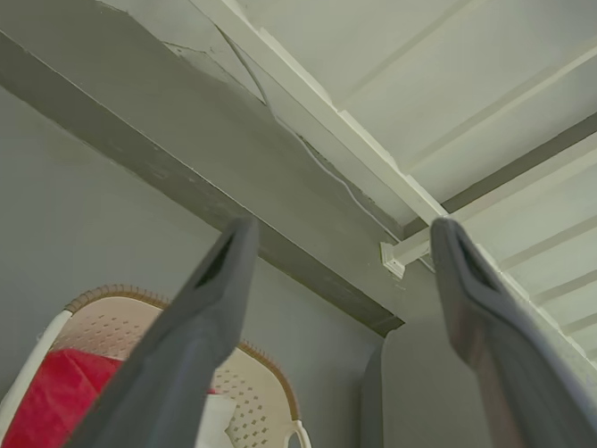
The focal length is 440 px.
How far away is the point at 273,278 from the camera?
2.615ft

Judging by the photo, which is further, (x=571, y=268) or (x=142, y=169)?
(x=571, y=268)

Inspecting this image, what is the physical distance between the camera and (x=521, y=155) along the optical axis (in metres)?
1.079

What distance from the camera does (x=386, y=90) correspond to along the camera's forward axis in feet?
3.238

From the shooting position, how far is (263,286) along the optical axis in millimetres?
770

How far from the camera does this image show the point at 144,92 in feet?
2.258

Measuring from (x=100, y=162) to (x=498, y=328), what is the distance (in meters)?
0.671

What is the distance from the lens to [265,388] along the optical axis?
1.734 ft

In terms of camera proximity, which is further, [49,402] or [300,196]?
[300,196]

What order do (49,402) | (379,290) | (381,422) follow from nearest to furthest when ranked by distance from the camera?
(49,402) < (381,422) < (379,290)

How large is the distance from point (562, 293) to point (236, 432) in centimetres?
91.9

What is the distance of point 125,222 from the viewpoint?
0.632 metres

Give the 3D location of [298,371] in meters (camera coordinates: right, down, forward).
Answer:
(0.001, 0.242, 0.725)

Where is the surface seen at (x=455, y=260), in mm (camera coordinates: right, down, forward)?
(32, 7, 87)

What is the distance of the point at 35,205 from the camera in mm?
548

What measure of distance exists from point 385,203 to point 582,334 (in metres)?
0.694

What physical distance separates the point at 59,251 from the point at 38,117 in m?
0.204

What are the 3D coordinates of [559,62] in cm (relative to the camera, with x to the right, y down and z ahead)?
(42.6, -26.5, 66.7)

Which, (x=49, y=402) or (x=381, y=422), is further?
(x=381, y=422)

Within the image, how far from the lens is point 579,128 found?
1.004m

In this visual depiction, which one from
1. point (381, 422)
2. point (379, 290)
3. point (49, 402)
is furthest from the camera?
point (379, 290)

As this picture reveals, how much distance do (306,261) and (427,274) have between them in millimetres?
475

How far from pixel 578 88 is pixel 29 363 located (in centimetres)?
112.6
